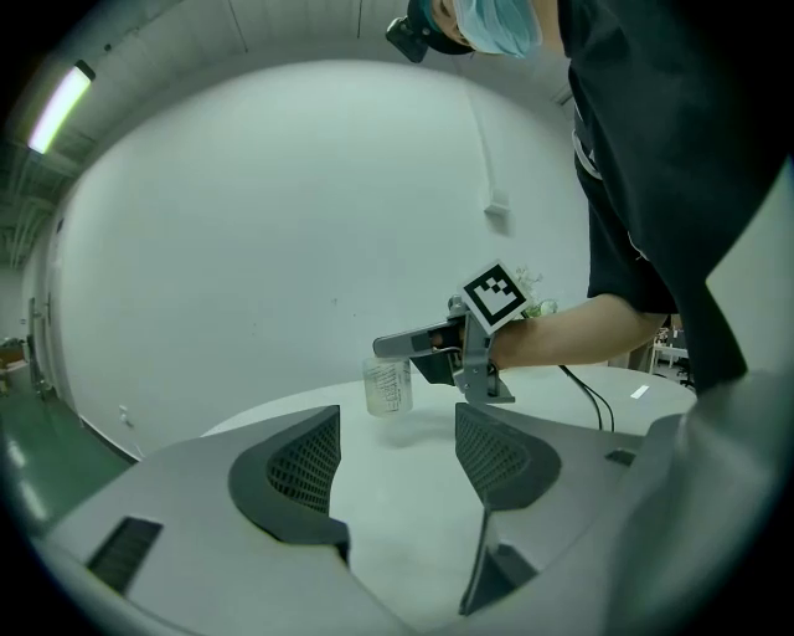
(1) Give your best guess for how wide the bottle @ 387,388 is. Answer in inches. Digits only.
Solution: 2.4
